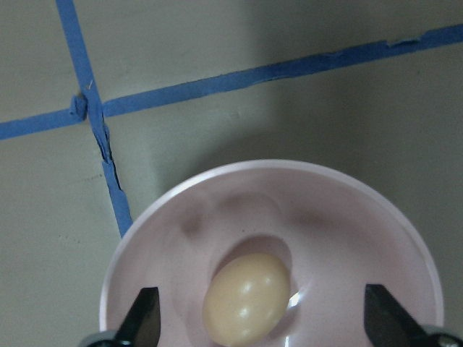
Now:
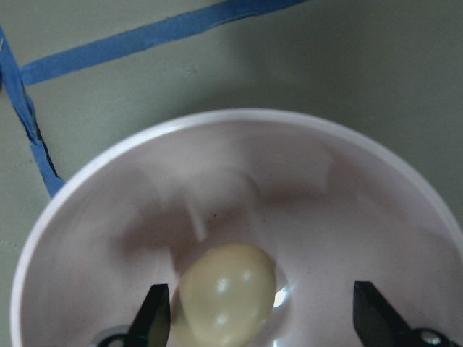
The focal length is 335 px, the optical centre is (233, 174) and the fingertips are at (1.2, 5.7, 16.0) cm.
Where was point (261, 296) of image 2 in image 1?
[277, 298]
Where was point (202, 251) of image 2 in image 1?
[231, 258]
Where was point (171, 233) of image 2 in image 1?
[208, 242]
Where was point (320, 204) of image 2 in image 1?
[330, 229]
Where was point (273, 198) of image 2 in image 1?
[292, 220]
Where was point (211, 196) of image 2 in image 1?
[241, 216]
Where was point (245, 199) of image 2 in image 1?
[269, 219]
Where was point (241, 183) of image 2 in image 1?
[267, 206]
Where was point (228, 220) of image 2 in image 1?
[253, 235]
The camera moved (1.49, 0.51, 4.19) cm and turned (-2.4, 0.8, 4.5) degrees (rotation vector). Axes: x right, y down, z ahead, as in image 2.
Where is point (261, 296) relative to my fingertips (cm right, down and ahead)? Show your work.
Same point in image 1: (277, 298)
Lens distortion: small
With the camera's turn undone = (277, 298) rotated by (2.4, -0.8, -4.5) degrees = (281, 279)
Disparity in x = 281 - 261 = 20 px
Pixels from centre = 281 - 233 = 48 px
Depth = (focal length * move right - pixels from centre * move ahead) / disparity = (335 * 1.49 - 48 * 4.19) / 20 = (499.15 - 201.12) / 20 = 298.03 / 20 = 14.9 cm
Right of the camera = (x - centre x) * depth / focal length = (261 - 233) * 14.9 / 335 = 1.2 cm
Down from the camera = (y - centre y) * depth / focal length = (296 - 174) * 14.9 / 335 = 5.4 cm
Offset = (right, down, depth) - fingertips = (1.2, 5.4, 14.9) - (1.2, 5.7, 16.0) = (0.0, -0.3, -1.1) cm
If I closed now, would that point be between the fingertips? yes
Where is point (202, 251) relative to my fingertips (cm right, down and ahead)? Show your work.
Same point in image 1: (231, 258)
Lens distortion: small
With the camera's turn undone = (231, 258) rotated by (2.4, -0.8, -4.5) degrees = (232, 243)
Disparity in x = 232 - 202 = 30 px
Pixels from centre = 232 - 233 = -1 px
Depth = (focal length * move right - pixels from centre * move ahead) / disparity = (335 * 1.49 - (-1) * 4.19) / 30 = (499.15 - (-4.19)) / 30 = 503.34 / 30 = 16.8 cm
Right of the camera = (x - centre x) * depth / focal length = (202 - 233) * 16.8 / 335 = -1.6 cm
Down from the camera = (y - centre y) * depth / focal length = (251 - 174) * 16.8 / 335 = 3.9 cm
Offset = (right, down, depth) - fingertips = (-1.6, 3.9, 16.8) - (1.2, 5.7, 16.0) = (-2.8, -1.8, 0.8) cm
If I closed now, would that point be between the fingertips? no
